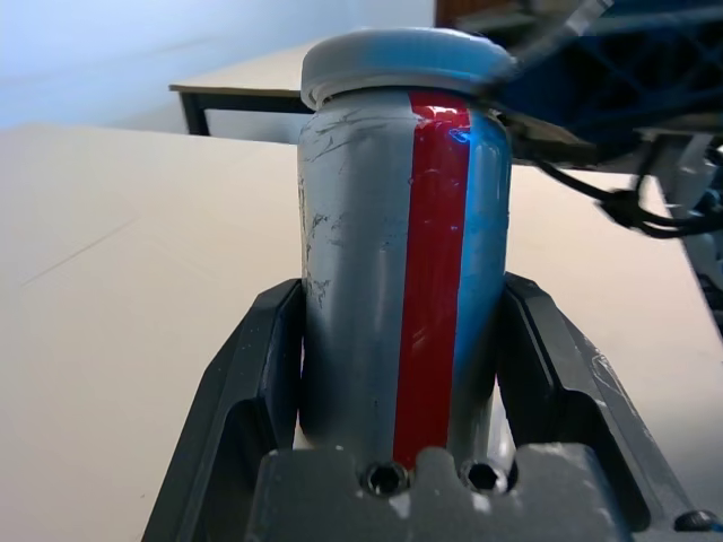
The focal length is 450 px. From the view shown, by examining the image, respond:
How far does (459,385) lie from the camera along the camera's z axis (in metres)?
0.099

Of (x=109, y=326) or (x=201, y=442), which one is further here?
(x=109, y=326)

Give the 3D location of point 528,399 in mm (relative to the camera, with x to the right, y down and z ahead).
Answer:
(32, 25, 89)

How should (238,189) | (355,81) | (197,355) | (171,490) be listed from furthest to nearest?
(238,189) > (197,355) > (355,81) > (171,490)

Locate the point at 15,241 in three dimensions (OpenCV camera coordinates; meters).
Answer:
(-0.388, -0.037, 0.485)

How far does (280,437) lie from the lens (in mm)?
87

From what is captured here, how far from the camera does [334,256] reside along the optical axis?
9.6 cm

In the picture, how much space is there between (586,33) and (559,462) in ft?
0.294

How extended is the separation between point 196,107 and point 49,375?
142.5 cm

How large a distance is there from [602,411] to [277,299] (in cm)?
6.9

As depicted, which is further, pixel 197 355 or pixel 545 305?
pixel 197 355

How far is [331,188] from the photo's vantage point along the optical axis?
0.309 ft

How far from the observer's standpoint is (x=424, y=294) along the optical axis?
93 millimetres

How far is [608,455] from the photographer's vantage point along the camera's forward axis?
0.232ft

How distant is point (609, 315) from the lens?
382mm

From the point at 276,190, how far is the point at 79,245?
0.244 metres

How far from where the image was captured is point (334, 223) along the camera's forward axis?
0.311 feet

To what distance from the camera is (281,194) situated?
594 millimetres

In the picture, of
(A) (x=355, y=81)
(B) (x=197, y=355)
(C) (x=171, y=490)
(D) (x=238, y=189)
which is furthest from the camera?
(D) (x=238, y=189)

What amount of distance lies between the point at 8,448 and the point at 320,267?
11.39 inches

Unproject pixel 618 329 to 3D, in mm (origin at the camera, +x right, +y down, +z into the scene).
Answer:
(208, 45, 366)

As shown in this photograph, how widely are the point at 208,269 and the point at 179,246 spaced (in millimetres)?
63

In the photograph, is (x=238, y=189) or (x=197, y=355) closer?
(x=197, y=355)
